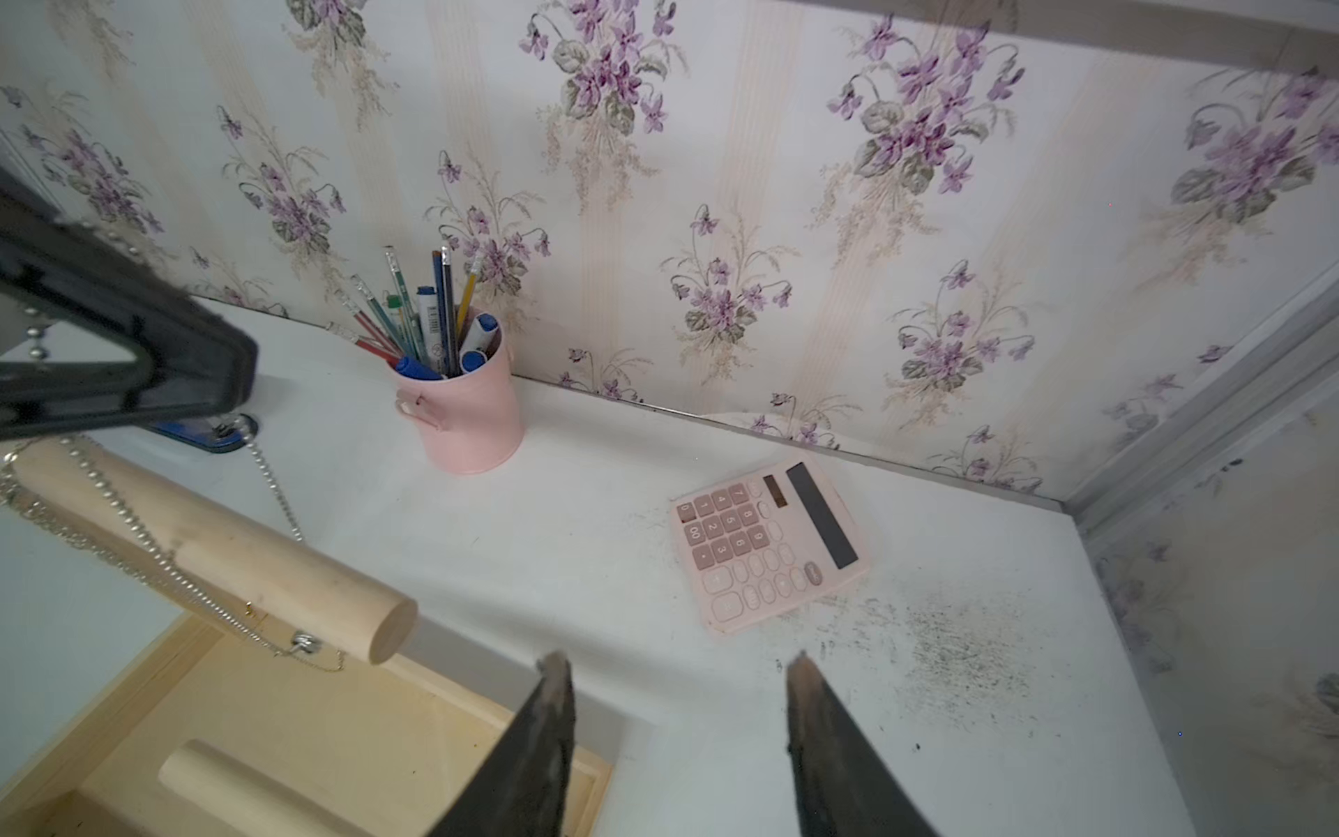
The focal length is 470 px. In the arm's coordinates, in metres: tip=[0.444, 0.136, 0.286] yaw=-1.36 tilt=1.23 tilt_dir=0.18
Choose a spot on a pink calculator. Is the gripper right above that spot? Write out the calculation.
Pink calculator: pixel (764, 530)
Where the gripper would land: (628, 830)
Offset right in the picture: about 0.104 m
Offset up in the picture: about 0.190 m
Picture right, in the arm's axes = (cos(yaw), sin(yaw)) = (cos(-1.36), sin(-1.36)) = (0.209, -0.978)
Picture up, in the arm's axes = (-sin(yaw), cos(yaw)) = (0.978, 0.209)
Move = offset right * picture right + offset up * picture up = 0.104 * (0.209, -0.978) + 0.190 * (0.978, 0.209) = (0.208, -0.062) m
New position = tip + move = (0.444, 0.136) + (0.208, -0.062) = (0.652, 0.074) m
Distance to move = sqrt(0.208^2 + (-0.062)^2) = 0.217 m
Lined up (within 0.02 m)? 0.217 >= 0.02, so no
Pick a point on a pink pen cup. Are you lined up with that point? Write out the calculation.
Pink pen cup: pixel (462, 411)
Where the gripper would land: (628, 830)
Offset right in the picture: about -0.158 m
Offset up in the picture: about 0.238 m
Picture right, in the arm's axes = (cos(yaw), sin(yaw)) = (cos(-1.36), sin(-1.36)) = (0.209, -0.978)
Picture up, in the arm's axes = (-sin(yaw), cos(yaw)) = (0.978, 0.209)
Move = offset right * picture right + offset up * picture up = -0.158 * (0.209, -0.978) + 0.238 * (0.978, 0.209) = (0.200, 0.204) m
New position = tip + move = (0.444, 0.136) + (0.200, 0.204) = (0.644, 0.340) m
Distance to move = sqrt(0.200^2 + 0.204^2) = 0.286 m
Lined up (within 0.02 m)? 0.286 >= 0.02, so no
